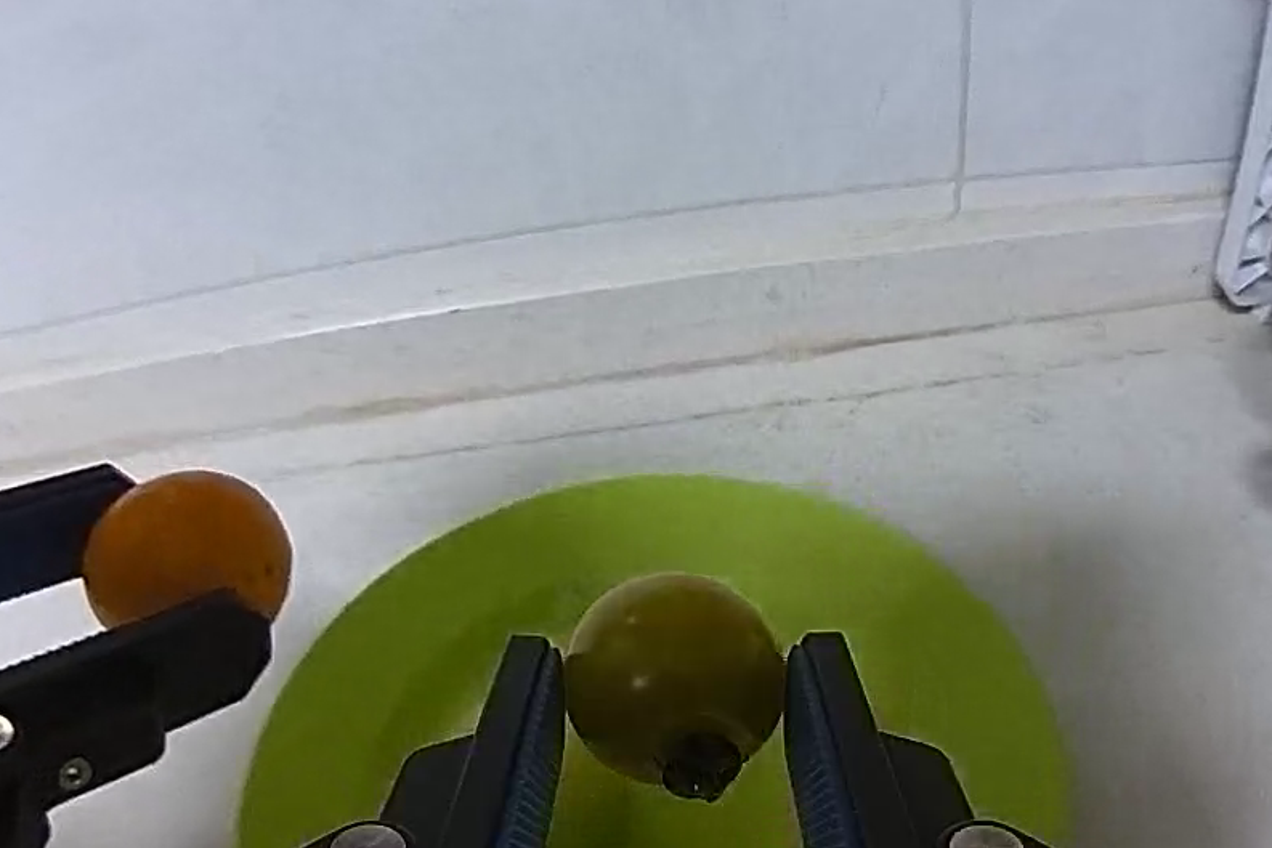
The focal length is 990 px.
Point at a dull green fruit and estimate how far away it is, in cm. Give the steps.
Location: (672, 678)
Opposite edges: (589, 611), (757, 747)
Size in pixels = sqrt((757 - 589)^2 + (747 - 611)^2) = 216 px
Physical size ≈ 2.7 cm
Depth = focal length * physical size / size in pixels = 990 * 2.7 / 216 = 12.4 cm
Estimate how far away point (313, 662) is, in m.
0.276
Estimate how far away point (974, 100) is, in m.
0.348
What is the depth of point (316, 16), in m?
0.301
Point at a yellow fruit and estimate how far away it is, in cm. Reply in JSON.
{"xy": [182, 534], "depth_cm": 13.5}
